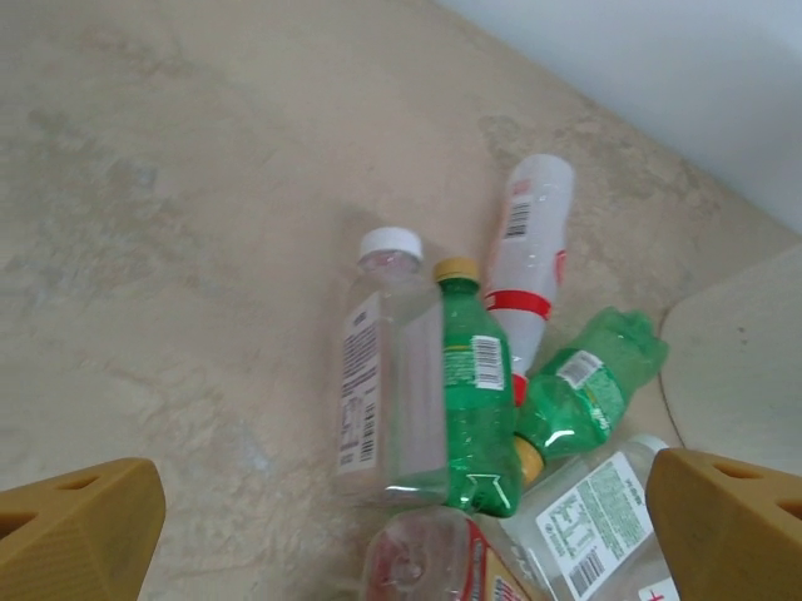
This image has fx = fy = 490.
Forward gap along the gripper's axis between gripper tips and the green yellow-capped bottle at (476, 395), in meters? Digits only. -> 0.151
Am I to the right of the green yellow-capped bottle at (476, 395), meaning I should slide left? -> Nope
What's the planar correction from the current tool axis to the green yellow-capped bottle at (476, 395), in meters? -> right: 0.043; down: 0.096
